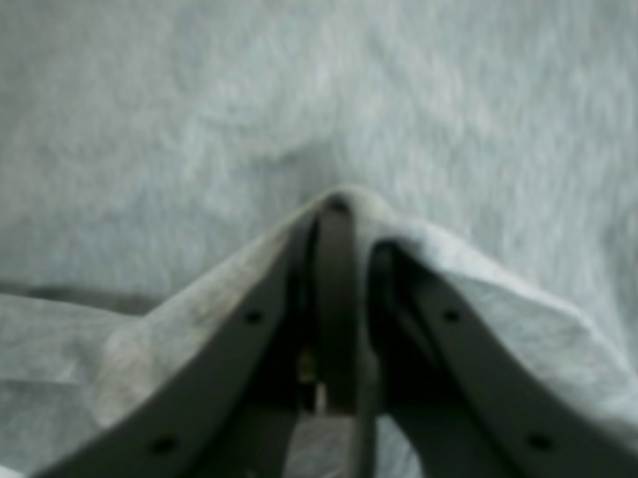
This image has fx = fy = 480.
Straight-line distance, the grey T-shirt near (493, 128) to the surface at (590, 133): 4 centimetres.
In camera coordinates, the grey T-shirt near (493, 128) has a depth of 21 centimetres.
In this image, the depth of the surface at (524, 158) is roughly 20 centimetres.
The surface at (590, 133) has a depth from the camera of 19 centimetres.
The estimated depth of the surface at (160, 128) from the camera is 29 centimetres.
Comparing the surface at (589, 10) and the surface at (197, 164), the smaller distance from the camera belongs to the surface at (589, 10).
